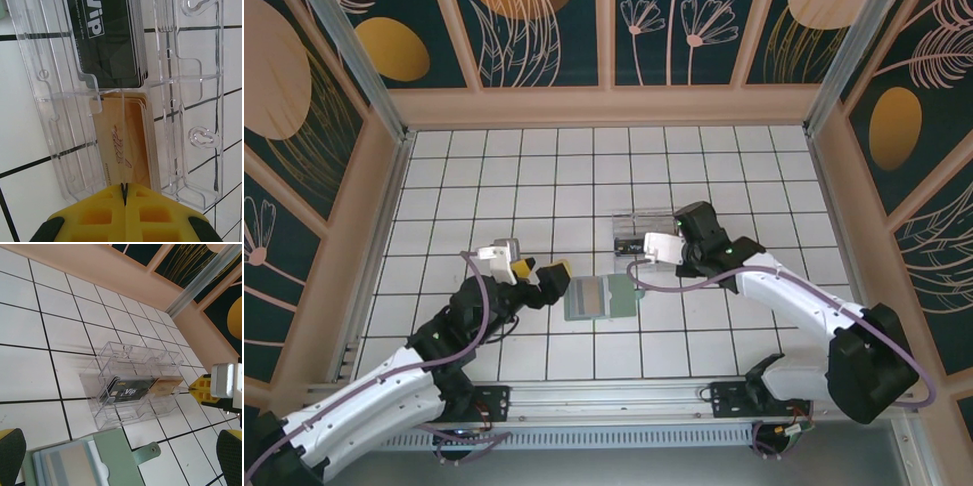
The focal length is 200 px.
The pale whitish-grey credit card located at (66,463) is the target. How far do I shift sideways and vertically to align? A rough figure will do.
Needs 3 inches left and 6 inches down to point at the pale whitish-grey credit card located at (66,463).
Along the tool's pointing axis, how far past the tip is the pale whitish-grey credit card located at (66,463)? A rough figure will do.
About 4 inches along the axis.
